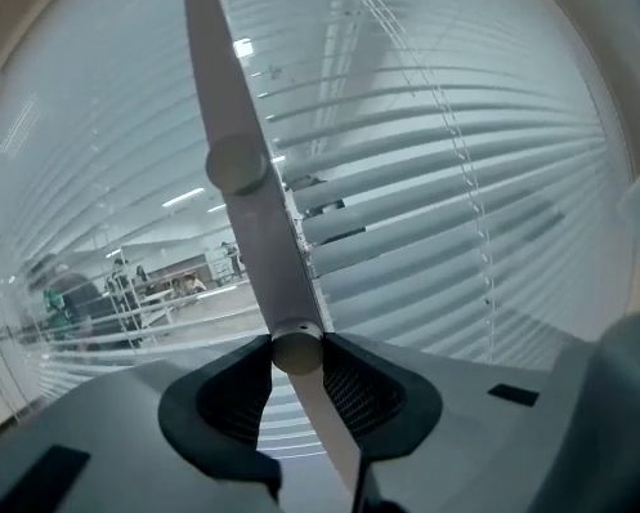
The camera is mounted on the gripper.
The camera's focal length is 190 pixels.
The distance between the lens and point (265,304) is 4.1 inches.
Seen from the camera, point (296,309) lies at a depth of 4.2 inches.
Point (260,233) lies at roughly 4.1 inches from the camera.
